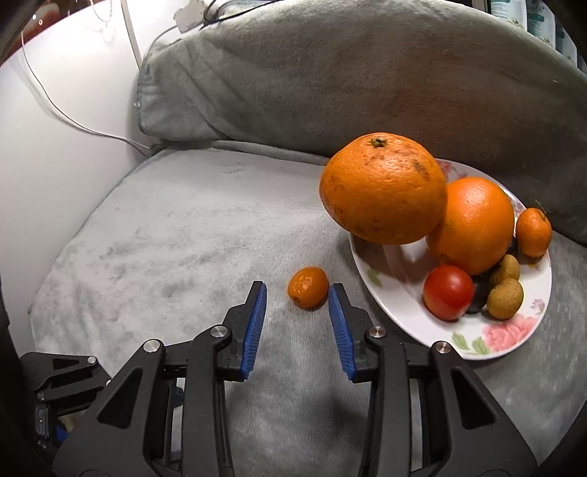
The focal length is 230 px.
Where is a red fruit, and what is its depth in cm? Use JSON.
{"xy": [447, 291], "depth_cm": 9.9}
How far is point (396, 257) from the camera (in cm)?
14.8
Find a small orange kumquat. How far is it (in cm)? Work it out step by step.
Pixel: (307, 286)
Endpoints: (294, 303), (325, 272)
Size in the image = sqrt((325 - 294)**2 + (303 - 272)**2) = 44 px
Real size ~ 2.8 cm
Depth = focal length * real size / size in the image = 230 * 2.8 / 44 = 14.6 cm
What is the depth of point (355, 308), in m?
0.095
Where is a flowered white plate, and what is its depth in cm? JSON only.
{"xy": [473, 345], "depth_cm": 8.2}
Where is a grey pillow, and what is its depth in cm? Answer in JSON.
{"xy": [330, 73], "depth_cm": 16.5}
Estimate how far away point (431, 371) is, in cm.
5.9
